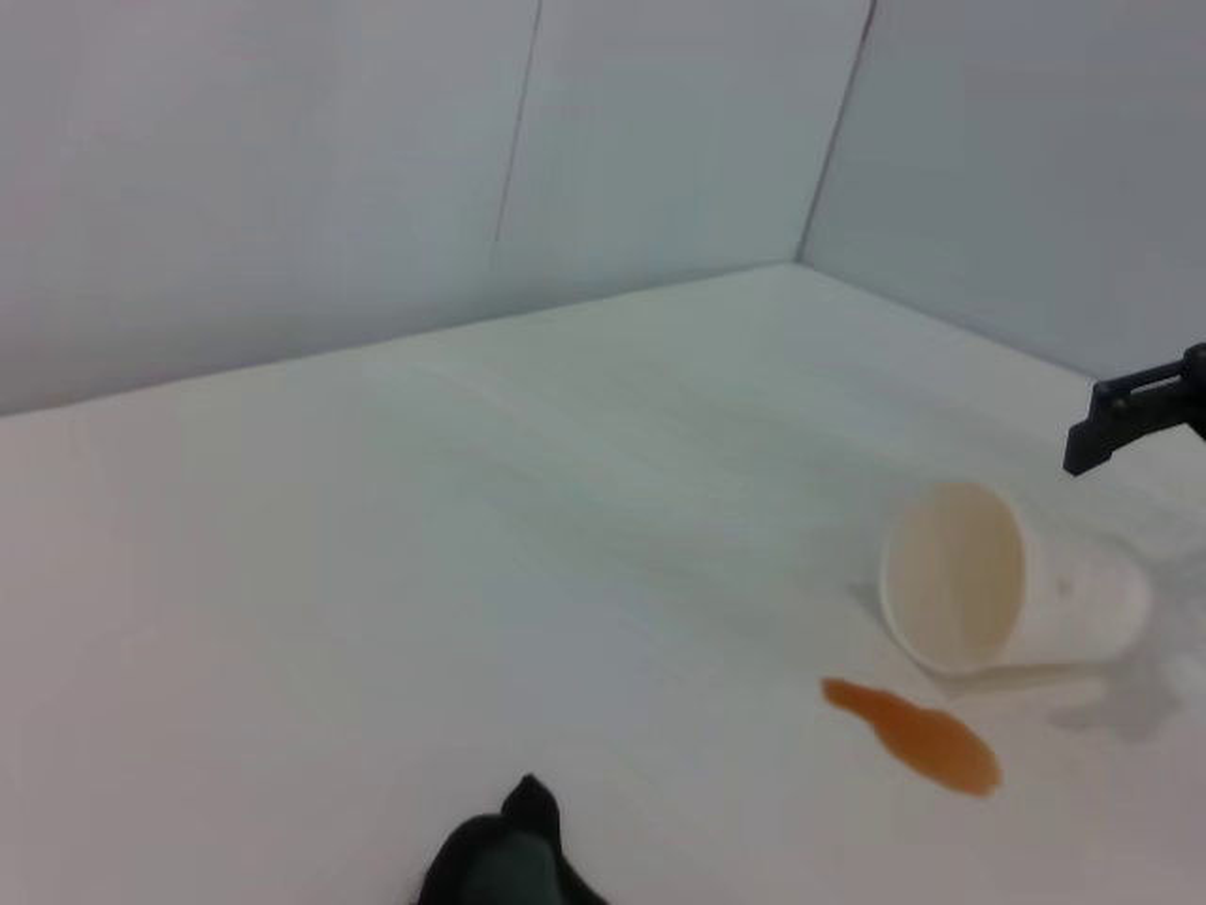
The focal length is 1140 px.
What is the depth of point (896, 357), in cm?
79.1
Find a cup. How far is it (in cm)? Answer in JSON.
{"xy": [990, 583], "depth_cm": 41.6}
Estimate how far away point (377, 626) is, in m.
0.366
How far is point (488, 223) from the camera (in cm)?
63.1
